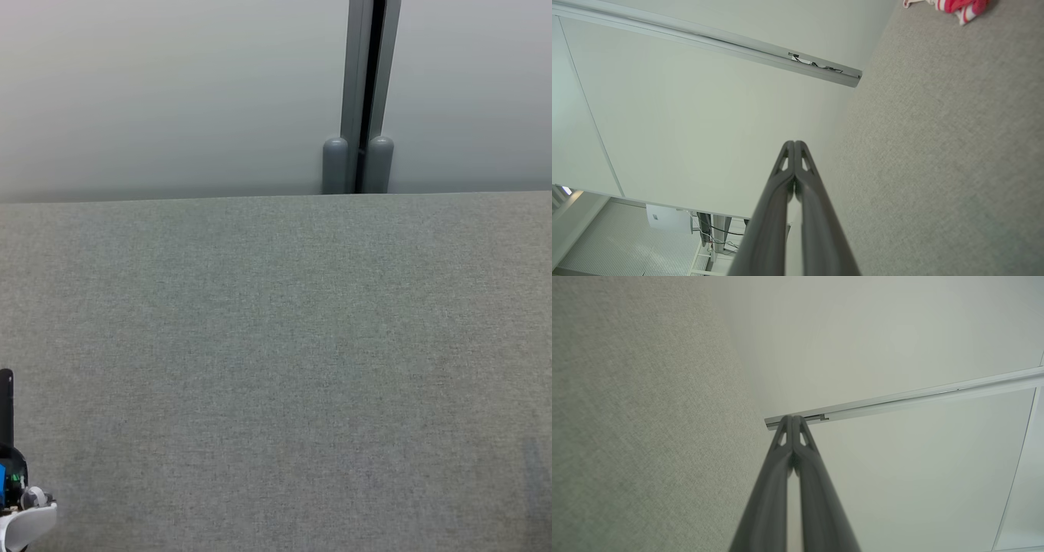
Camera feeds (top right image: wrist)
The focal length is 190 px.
I want to know how far the spot at (x=919, y=261) is from the camera. (Unit: m) Answer: 0.156 meters
Find the real distance, not the image one, between the spot at (x=610, y=185) and the spot at (x=950, y=204). (Unit: m) Answer: 1.522 meters
whats closer to the camera the spot at (x=986, y=144) or the spot at (x=965, y=84) Answer: the spot at (x=986, y=144)
Depth estimate for the spot at (x=934, y=204), please. (Unit: m) Answer: 0.153 meters
Taking 2 meters as the threshold, is the spot at (x=610, y=185) beyond it from the camera? (Y/N) Answer: N
the depth at the spot at (x=950, y=204), in m? Answer: 0.141 meters
Quick sanity check: the spot at (x=651, y=182) more than 0.4 meters out from the camera? (Y/N) Answer: Y
What is the Euclidean distance between the spot at (x=919, y=261) and the spot at (x=965, y=84), in m? Answer: 0.153 meters
